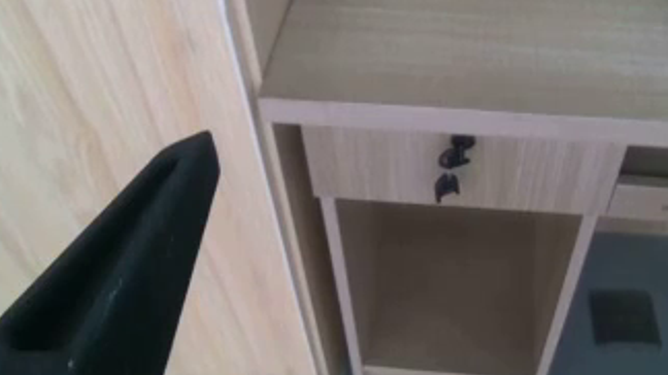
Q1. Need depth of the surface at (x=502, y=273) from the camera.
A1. About 41.0 in.

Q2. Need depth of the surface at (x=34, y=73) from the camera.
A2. About 22.4 in.

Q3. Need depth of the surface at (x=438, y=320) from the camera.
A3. About 39.8 in.

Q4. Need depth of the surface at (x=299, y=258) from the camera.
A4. About 28.8 in.

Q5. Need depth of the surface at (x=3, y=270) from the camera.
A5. About 32.3 in.

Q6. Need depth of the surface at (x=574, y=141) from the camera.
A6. About 20.8 in.

